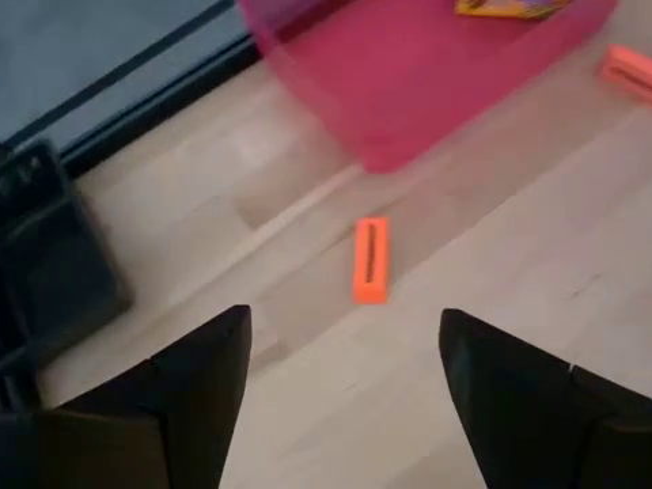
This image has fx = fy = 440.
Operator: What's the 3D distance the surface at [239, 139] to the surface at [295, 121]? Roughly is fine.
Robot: 5 cm
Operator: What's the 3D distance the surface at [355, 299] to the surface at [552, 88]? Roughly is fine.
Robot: 23 cm
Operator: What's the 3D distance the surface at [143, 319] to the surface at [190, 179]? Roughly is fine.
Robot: 12 cm
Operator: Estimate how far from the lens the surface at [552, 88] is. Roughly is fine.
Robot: 35 cm
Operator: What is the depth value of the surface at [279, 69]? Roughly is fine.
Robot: 37 cm
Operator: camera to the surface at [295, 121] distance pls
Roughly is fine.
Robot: 37 cm
